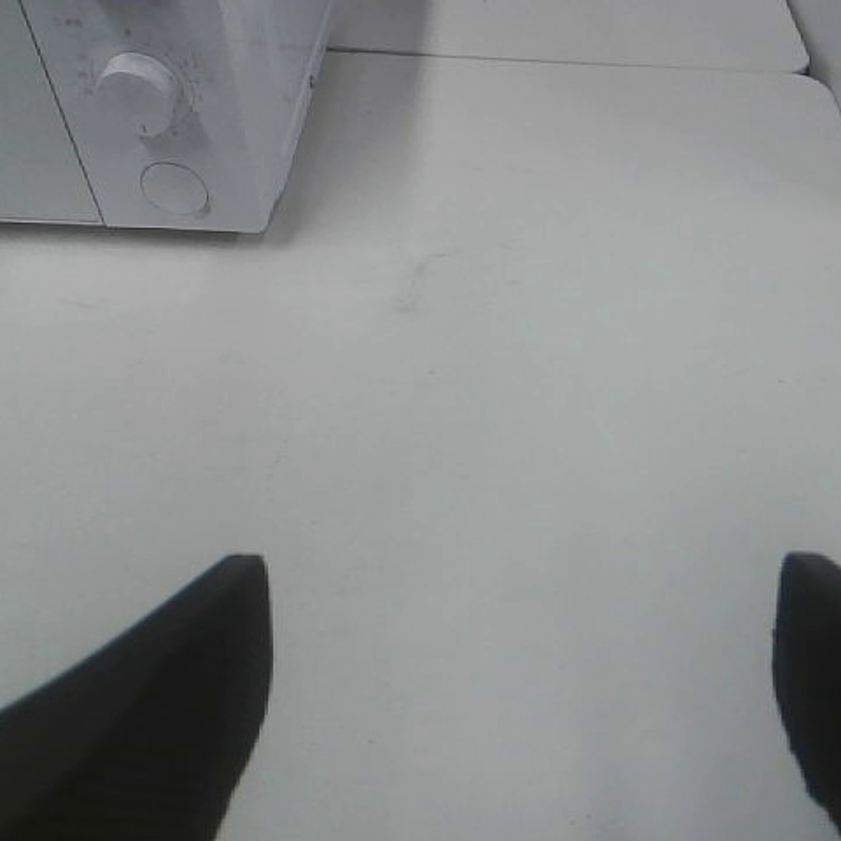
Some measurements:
Q1. Is it a move to the right to line the TCP up with the microwave seen at (160, 106)?
(A) Yes
(B) No
A1. B

Q2. Report the depth value at the microwave seen at (160, 106).
(A) 31 cm
(B) 61 cm
(C) 43 cm
A2. C

Q3. What's the vertical misalignment between the gripper heading and the microwave seen at (160, 106), seen in the wrist cam?
(A) down 5 cm
(B) up 5 cm
A3. B

